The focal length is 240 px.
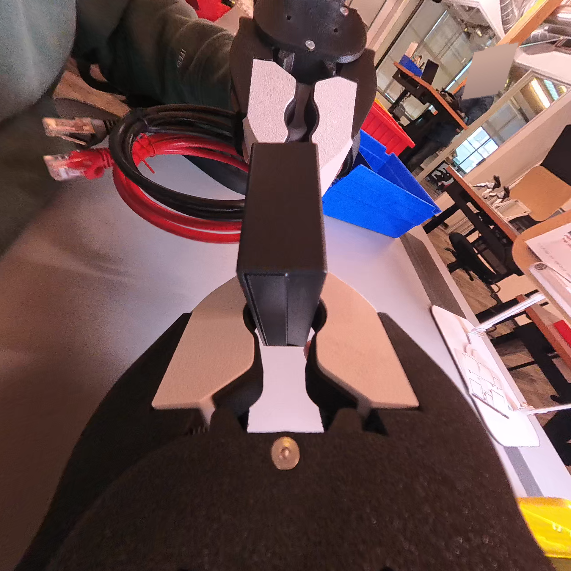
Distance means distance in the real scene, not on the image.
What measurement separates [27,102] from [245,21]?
0.158 meters

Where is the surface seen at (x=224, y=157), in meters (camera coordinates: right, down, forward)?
(-0.047, -0.099, 0.185)

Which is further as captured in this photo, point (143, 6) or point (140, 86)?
point (140, 86)

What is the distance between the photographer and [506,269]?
2.216 metres

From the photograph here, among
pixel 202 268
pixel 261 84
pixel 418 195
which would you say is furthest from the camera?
pixel 418 195

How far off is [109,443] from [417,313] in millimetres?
449

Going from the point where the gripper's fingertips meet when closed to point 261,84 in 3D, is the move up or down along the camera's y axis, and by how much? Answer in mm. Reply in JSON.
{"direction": "up", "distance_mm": 107}

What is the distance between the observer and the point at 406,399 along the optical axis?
0.209 feet

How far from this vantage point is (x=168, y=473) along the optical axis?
0.047 meters

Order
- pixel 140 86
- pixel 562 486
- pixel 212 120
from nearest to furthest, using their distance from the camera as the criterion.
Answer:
1. pixel 212 120
2. pixel 140 86
3. pixel 562 486

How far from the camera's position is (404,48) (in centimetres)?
462.1

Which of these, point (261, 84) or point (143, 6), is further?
point (143, 6)

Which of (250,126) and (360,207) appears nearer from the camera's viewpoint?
(250,126)

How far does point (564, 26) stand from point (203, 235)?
17.653 ft

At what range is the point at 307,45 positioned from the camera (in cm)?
14.4

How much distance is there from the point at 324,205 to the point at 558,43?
19.946 feet

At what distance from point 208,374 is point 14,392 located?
4.91 inches

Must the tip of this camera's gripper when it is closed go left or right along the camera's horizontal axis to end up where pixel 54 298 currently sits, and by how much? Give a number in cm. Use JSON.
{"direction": "left", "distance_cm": 14.3}

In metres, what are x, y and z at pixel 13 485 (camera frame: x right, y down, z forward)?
(-0.118, 0.086, 0.104)

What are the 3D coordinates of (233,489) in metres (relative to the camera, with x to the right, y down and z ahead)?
(-0.010, 0.038, 0.045)

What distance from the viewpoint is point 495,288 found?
3847 millimetres

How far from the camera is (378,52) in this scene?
14.895 ft

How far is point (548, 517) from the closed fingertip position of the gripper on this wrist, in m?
0.231

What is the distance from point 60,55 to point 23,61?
4.7 centimetres

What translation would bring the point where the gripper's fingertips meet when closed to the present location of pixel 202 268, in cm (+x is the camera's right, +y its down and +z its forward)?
(-7.6, -0.7, 7.7)

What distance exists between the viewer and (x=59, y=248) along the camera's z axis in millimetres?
165

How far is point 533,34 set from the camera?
3.452 metres
